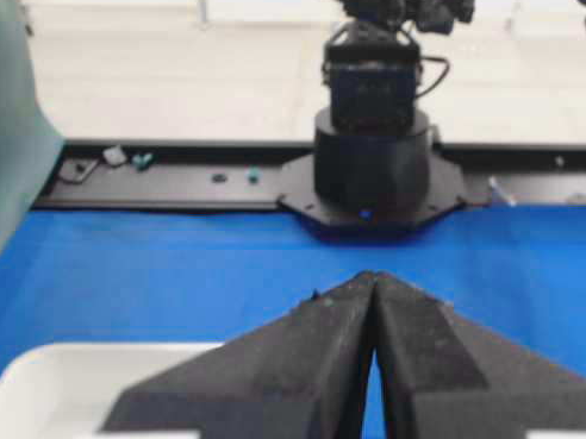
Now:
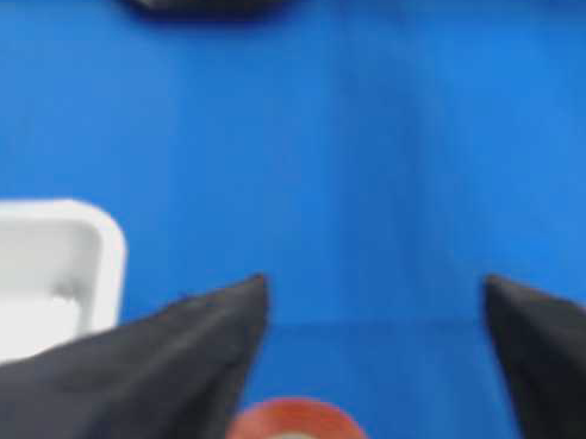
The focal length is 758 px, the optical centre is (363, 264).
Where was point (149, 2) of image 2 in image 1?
[326, 221]
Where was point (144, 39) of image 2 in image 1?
[322, 245]
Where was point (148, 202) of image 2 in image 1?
hidden
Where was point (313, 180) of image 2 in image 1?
hidden
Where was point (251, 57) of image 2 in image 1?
[400, 258]
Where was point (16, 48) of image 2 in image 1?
[232, 247]
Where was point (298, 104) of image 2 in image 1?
[435, 288]
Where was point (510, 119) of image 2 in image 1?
out of view
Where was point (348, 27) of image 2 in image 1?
[472, 242]
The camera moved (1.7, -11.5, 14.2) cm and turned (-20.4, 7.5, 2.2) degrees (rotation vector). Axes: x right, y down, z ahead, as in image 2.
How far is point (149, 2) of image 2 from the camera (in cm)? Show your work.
Same point in image 1: (326, 221)
Lens distortion: small
Corrected for the turn = (326, 221) rotated by (20.4, -7.5, -2.2) degrees = (209, -68)
Shift in y = -68 - 2 = -70 px
Pixels from centre = -68 - 264 = -332 px
Depth = (focal length * move down - pixels from centre * move ahead) / shift = (758 * (-11.5) - (-332) * 14.2) / (-70) = (-8717 - (-4714.4)) / (-70) = -4002.6 / (-70) = 57.2 cm
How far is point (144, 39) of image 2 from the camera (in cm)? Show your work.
Same point in image 1: (322, 245)
Lens distortion: small
Corrected for the turn = (322, 245) rotated by (20.4, -7.5, -2.2) degrees = (207, -39)
Shift in y = -39 - 39 = -78 px
Pixels from centre = -39 - 264 = -303 px
Depth = (focal length * move down - pixels from centre * move ahead) / shift = (758 * (-11.5) - (-303) * 14.2) / (-78) = (-8717 - (-4302.6)) / (-78) = -4414.4 / (-78) = 56.6 cm
